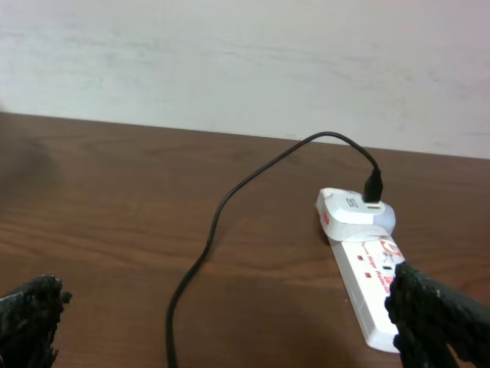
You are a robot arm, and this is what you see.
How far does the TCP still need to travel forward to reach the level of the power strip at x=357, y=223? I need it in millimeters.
220 millimetres.
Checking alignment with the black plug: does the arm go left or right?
Right.
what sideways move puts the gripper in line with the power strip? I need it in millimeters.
Right 144 millimetres.
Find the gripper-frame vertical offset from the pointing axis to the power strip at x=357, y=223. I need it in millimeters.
Down 107 millimetres.
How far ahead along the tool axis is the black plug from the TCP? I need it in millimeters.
260 millimetres.
